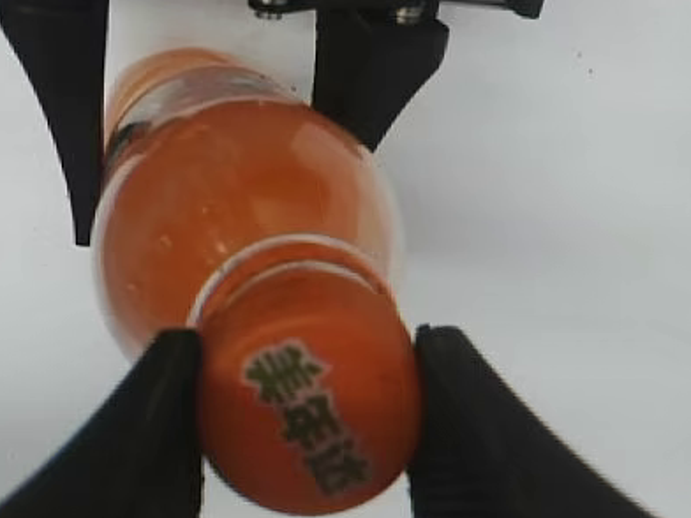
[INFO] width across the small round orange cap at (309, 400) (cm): 2.8
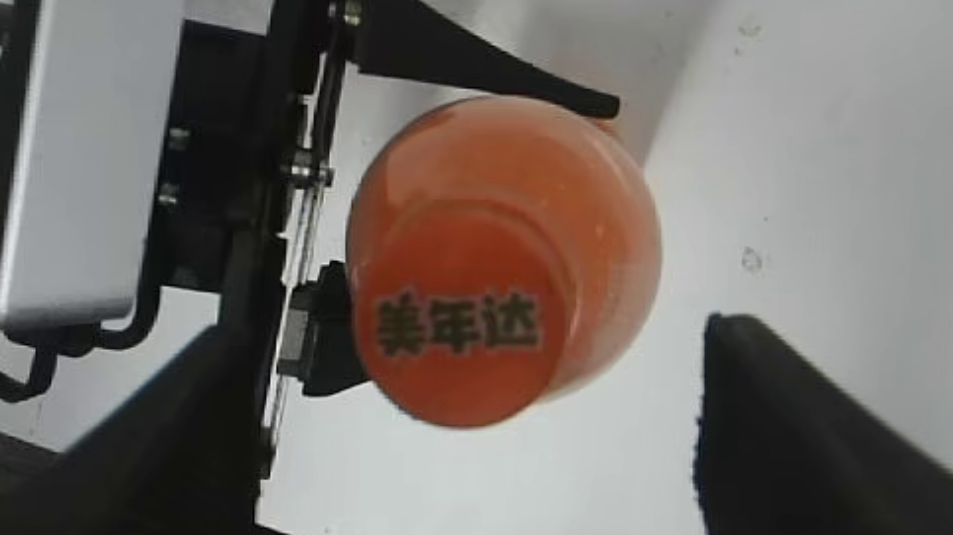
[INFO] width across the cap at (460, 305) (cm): 2.9
